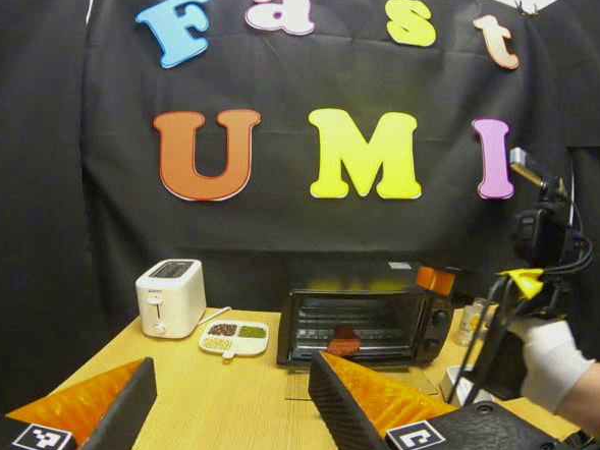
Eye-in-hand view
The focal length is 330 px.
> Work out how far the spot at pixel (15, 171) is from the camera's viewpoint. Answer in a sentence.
I'd estimate 0.572 meters.
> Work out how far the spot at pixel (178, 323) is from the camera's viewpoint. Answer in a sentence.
I'd estimate 0.652 meters.
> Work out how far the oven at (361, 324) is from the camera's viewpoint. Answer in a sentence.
I'd estimate 0.705 meters.
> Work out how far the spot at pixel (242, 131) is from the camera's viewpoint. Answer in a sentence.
I'd estimate 0.888 meters.
